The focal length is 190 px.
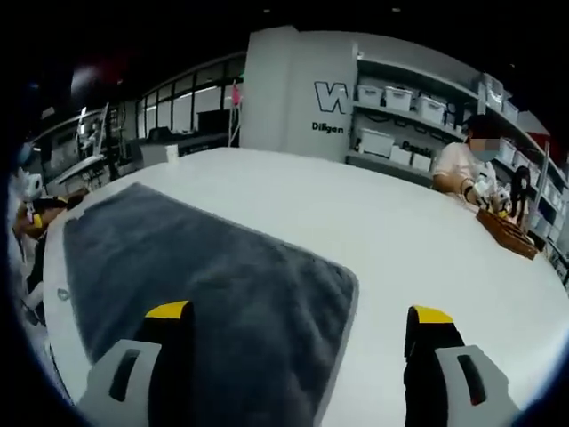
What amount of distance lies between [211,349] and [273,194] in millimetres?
394

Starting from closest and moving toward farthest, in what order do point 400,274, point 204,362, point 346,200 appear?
point 204,362 < point 400,274 < point 346,200

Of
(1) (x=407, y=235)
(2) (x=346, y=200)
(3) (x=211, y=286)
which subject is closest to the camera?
(3) (x=211, y=286)

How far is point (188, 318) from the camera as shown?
8.2 cm

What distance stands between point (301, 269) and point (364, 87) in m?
2.194

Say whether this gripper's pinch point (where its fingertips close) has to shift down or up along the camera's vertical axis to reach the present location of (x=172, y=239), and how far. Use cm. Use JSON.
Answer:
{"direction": "up", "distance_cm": 2.5}

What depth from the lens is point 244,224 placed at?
33.8 cm

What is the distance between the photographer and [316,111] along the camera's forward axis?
233.9 centimetres

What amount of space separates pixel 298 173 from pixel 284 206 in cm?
29.4

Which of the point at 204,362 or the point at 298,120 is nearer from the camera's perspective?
the point at 204,362

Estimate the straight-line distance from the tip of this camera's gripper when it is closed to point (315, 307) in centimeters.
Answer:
7.7

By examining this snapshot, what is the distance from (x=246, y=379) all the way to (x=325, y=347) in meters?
0.080

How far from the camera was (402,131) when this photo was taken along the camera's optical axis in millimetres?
2015

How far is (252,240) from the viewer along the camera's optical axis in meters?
0.289

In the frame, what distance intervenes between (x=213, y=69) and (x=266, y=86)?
81.77 inches

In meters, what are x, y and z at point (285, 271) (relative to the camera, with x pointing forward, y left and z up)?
(0.238, 0.012, -0.065)

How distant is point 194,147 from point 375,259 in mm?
2648

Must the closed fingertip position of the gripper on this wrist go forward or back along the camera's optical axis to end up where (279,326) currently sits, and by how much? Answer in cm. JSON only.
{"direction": "forward", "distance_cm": 4.1}

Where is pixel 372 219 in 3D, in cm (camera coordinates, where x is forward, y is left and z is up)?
(41.0, -17.7, 0.5)

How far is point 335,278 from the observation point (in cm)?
23.2

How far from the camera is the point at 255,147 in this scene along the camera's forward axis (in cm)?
271.8

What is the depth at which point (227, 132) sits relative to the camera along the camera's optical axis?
2587mm

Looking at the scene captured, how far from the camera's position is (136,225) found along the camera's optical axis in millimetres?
284

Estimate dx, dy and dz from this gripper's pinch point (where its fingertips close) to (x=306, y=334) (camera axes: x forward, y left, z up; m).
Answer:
(0.035, 0.001, -0.056)

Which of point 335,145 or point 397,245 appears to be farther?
point 335,145

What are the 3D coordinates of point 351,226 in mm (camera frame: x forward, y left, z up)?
(373, -114, -10)

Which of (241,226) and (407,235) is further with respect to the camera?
(407,235)
